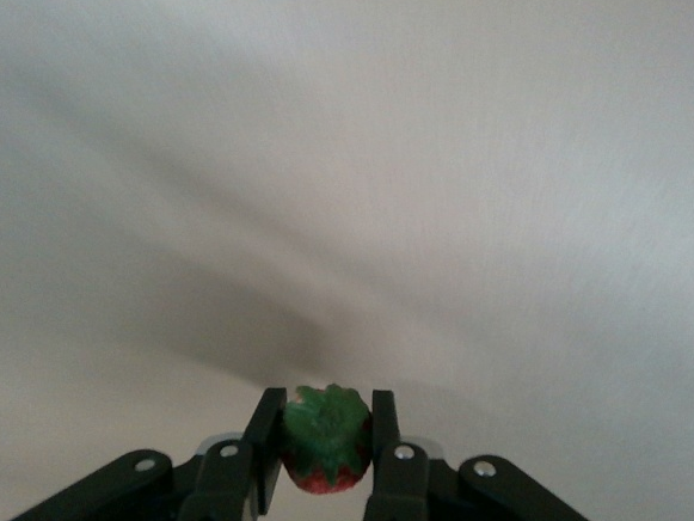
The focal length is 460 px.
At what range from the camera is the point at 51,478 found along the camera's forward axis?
0.216 m

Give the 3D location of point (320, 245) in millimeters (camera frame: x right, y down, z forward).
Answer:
(-10, -6, 185)

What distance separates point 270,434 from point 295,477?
0.015 m

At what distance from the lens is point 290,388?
19.9 cm

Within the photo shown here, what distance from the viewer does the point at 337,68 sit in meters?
0.169

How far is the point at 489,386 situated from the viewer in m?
0.197

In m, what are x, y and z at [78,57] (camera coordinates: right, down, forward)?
(-0.100, -0.075, 0.172)

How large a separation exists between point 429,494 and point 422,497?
0.011 meters

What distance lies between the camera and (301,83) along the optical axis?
0.561 ft

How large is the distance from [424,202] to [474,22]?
0.218ft

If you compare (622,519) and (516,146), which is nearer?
(516,146)

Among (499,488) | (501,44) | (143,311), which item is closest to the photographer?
(499,488)

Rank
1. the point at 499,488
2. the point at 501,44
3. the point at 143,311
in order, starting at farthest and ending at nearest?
the point at 143,311 → the point at 501,44 → the point at 499,488

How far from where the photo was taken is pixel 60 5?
0.168 meters

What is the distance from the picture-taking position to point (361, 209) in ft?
0.594

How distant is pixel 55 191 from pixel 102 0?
74mm

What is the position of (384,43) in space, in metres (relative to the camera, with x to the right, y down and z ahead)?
(0.013, -0.078, 0.166)

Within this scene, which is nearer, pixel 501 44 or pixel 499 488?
pixel 499 488

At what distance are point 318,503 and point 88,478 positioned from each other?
13.1cm

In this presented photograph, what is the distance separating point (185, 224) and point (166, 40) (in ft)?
0.223

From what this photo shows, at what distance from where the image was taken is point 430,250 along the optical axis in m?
0.184

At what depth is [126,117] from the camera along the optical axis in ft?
0.579

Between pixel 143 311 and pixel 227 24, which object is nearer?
pixel 227 24
